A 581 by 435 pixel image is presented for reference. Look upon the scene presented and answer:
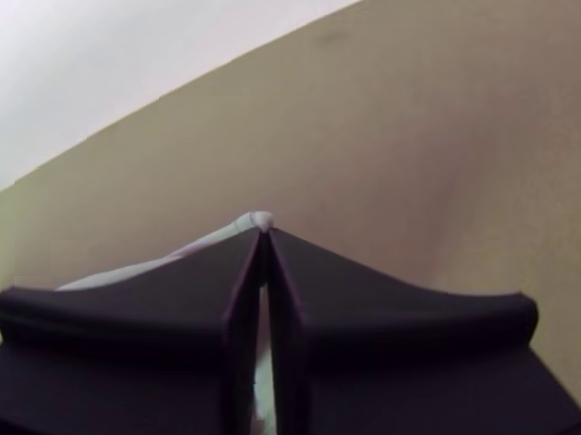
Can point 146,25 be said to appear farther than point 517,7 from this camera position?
Yes

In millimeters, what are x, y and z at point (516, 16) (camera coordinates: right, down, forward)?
(193, -155, 251)

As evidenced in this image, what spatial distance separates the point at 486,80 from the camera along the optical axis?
0.246 meters

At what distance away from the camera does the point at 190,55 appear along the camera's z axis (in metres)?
0.409

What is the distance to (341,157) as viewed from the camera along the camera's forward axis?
281 millimetres

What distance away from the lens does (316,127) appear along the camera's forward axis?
11.93 inches

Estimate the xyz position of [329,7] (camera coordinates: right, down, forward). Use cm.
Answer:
(4.6, -22.5, 37.4)

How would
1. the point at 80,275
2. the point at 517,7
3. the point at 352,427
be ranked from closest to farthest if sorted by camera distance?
the point at 352,427, the point at 517,7, the point at 80,275

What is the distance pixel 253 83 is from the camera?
0.363 m

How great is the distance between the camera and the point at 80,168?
45.6cm

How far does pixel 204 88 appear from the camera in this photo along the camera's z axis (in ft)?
1.308

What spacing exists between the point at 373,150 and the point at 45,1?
0.381m

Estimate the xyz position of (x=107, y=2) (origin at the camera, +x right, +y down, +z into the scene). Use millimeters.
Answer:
(-197, -224, 335)

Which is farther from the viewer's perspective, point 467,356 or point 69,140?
point 69,140

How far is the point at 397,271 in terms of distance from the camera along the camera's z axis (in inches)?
9.02

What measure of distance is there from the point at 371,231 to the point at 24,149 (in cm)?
55.1

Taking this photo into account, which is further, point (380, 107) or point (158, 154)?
point (158, 154)

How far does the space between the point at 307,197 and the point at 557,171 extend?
0.573 feet

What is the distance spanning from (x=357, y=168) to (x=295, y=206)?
0.171 ft

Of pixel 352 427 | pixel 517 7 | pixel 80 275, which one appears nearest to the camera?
pixel 352 427

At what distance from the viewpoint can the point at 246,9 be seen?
0.368 metres

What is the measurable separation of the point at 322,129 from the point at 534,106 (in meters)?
0.164

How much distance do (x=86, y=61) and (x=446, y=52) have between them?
39.9 cm
